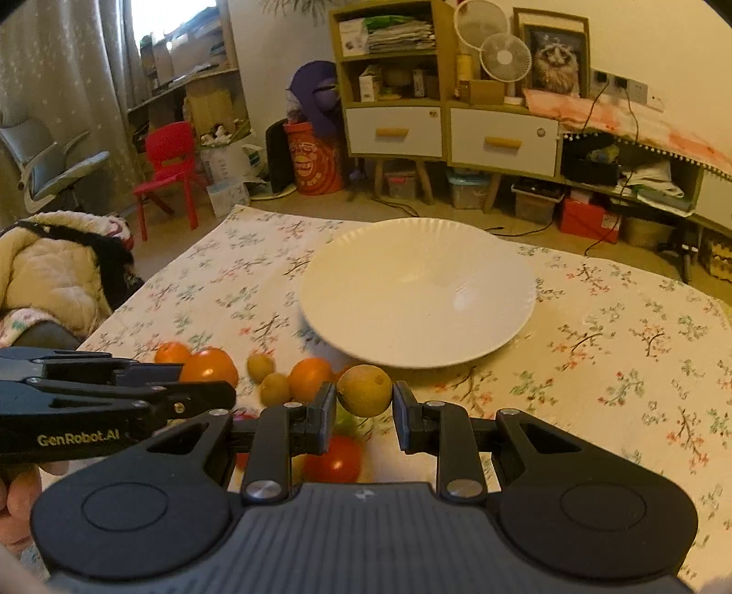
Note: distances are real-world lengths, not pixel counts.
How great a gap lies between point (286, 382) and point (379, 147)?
1101 mm

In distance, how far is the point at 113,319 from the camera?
0.374m

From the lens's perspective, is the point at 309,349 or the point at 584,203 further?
the point at 584,203

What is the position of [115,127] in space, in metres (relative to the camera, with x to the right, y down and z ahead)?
(-1.580, -1.171, 1.499)

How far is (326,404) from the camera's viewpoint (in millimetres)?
110

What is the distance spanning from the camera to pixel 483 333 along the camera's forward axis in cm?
25.2

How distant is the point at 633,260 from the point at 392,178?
0.935 metres

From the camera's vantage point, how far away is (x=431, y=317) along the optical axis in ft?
0.994

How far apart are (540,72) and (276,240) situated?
1.150m

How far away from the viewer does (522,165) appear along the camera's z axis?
3.086ft

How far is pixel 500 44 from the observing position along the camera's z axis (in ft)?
2.625

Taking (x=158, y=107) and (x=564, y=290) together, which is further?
(x=158, y=107)

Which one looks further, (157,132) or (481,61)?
(157,132)

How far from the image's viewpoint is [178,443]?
0.234ft

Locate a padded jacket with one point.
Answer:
[51,270]

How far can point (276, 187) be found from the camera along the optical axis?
1.428 m

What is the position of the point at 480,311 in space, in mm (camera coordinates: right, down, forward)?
(102, 1, 285)

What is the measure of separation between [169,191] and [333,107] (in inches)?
42.99

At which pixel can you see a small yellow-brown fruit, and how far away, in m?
(365,389), 0.131 m
